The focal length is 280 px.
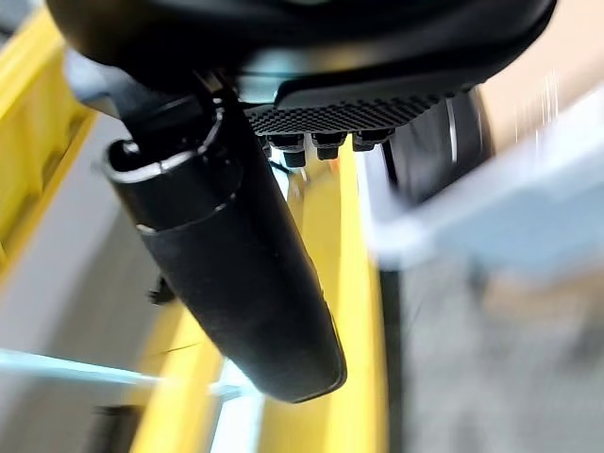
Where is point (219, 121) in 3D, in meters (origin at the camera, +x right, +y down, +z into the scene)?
(-0.014, -0.021, 0.053)

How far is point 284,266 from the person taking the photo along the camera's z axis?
0.229ft

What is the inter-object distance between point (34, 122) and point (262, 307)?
67.3 centimetres

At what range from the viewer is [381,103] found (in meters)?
0.06

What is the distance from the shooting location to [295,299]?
2.93 inches

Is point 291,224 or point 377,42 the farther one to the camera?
point 291,224

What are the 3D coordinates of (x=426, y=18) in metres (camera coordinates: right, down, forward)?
(0.020, -0.033, 0.044)

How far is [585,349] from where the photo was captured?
20.79 inches

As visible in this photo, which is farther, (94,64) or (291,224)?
(291,224)

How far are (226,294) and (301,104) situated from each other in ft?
0.15

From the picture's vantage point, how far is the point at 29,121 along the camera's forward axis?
0.50 meters

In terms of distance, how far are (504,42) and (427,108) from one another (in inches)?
0.74

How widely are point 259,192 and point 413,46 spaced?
38mm

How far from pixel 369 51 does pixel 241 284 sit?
0.173ft

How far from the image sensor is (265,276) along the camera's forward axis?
0.07 m

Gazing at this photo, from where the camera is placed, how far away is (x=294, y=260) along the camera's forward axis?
72mm

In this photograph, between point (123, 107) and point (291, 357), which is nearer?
point (123, 107)

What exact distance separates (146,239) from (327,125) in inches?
2.06

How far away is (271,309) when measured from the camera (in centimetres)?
7.3

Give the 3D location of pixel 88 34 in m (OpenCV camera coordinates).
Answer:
(-0.031, -0.029, 0.042)

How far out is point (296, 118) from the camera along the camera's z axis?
71 millimetres
